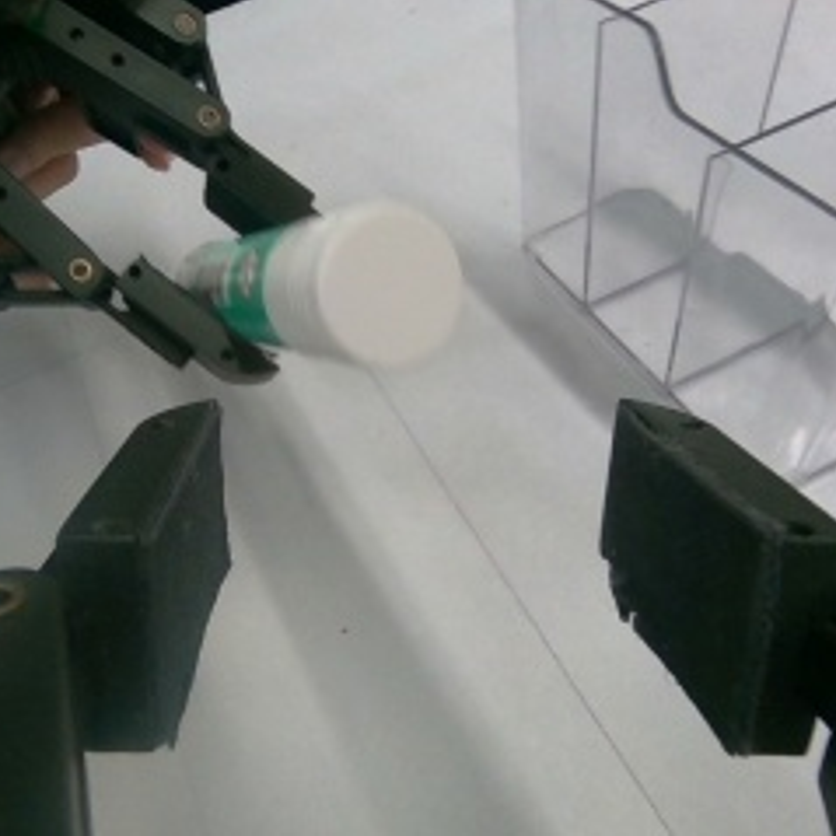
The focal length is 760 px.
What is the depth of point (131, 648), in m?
0.07
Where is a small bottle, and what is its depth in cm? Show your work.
Pixel: (337, 285)
Endpoints: (320, 218), (320, 355)
Size in pixels = 355 - 218 = 137 px
True size ~ 2.3 cm
Depth = focal length * true size / size in pixels = 760 * 2.3 / 137 = 12.8 cm
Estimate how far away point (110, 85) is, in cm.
17.1
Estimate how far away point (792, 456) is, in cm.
18.5
